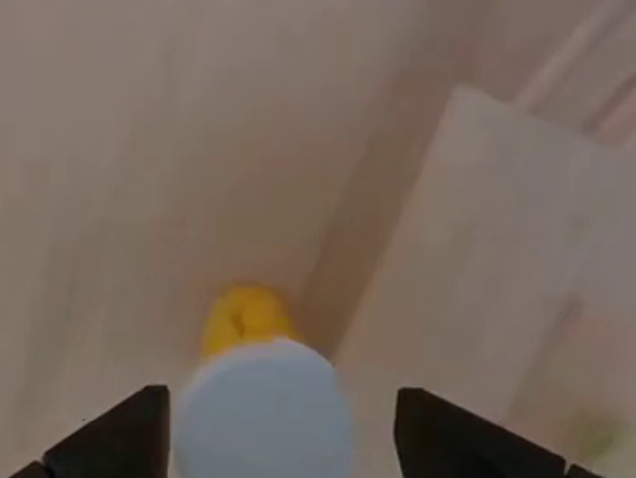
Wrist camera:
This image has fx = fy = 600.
the lone medicine bottle at column 264, row 421 depth value: 9 cm.
